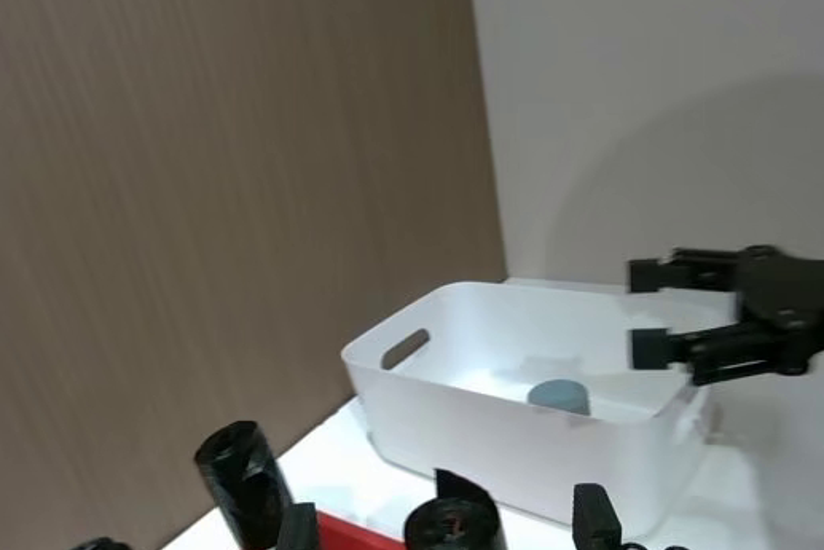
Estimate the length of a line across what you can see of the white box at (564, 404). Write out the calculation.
Real span ≈ 30.7 cm
Edge pixels: (351, 377), (709, 424)
Apparent span = √((709 - 351)² + (424 - 377)²) = 361 px
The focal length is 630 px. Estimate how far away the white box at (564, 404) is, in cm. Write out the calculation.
Distance from the camera = focal length × real span / apparent span = 630 × 30.7 / 361 = 53.6 cm
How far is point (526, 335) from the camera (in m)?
0.665
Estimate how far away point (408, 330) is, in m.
0.643
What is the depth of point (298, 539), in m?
0.168
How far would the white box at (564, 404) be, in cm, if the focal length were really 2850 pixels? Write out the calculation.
Distance from the camera = focal length × real span / apparent span = 2850 × 30.7 / 361 = 242.4 cm
